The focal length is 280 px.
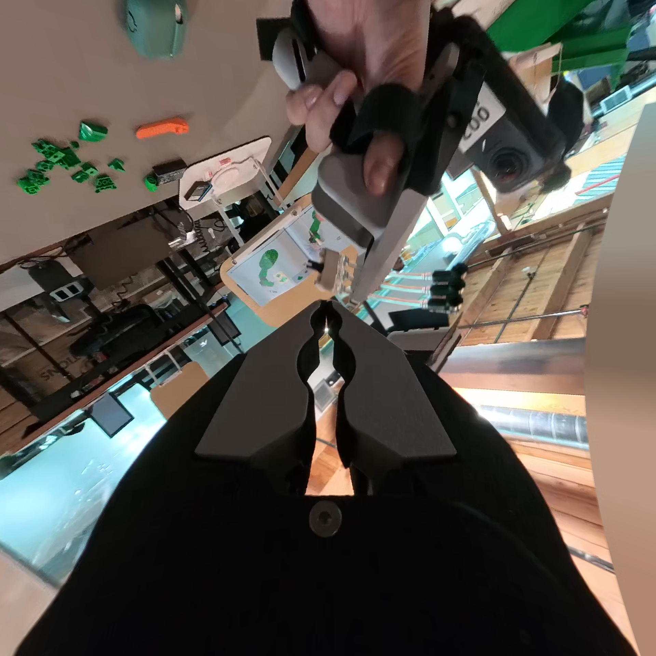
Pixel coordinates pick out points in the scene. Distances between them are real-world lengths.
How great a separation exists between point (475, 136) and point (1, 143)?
17.34 inches

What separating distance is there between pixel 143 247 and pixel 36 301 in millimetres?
2215

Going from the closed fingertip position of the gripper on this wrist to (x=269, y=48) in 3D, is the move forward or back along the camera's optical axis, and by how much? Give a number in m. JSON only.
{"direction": "forward", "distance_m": 0.034}

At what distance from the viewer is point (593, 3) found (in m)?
0.596

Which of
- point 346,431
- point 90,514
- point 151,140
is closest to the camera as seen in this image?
point 346,431

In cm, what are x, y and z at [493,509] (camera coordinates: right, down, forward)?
(3.3, 3.6, 5.5)

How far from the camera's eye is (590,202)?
15.540 ft

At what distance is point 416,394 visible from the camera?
0.265ft

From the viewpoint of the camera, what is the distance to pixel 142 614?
0.040 metres

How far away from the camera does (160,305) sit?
12.709 ft

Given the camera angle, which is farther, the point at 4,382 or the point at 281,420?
the point at 4,382

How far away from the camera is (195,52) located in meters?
0.320

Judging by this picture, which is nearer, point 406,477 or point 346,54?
point 406,477

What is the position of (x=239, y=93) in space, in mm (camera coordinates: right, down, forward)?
(-136, -362, 424)

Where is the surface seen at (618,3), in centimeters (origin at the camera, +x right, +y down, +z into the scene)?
(61.9, -69.2, 58.7)

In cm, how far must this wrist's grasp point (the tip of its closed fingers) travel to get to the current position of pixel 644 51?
219.1

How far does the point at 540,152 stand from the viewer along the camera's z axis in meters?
0.178

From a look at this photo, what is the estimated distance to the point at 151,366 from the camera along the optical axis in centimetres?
241.8

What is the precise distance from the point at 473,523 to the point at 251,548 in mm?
39

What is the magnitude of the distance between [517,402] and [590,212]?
15.691 ft

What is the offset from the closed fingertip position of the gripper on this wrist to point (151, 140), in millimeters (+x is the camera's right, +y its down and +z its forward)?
(-254, -257, 245)

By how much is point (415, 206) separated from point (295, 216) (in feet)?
1.663

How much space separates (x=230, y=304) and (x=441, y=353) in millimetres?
3999

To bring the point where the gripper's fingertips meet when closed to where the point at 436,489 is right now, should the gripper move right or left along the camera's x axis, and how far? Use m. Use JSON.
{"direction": "right", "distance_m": 0.023}

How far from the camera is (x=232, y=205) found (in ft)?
8.437

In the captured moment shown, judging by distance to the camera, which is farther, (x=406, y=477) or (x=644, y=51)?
(x=644, y=51)

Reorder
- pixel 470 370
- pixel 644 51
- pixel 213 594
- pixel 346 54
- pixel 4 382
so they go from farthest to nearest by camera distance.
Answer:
pixel 470 370, pixel 4 382, pixel 644 51, pixel 346 54, pixel 213 594
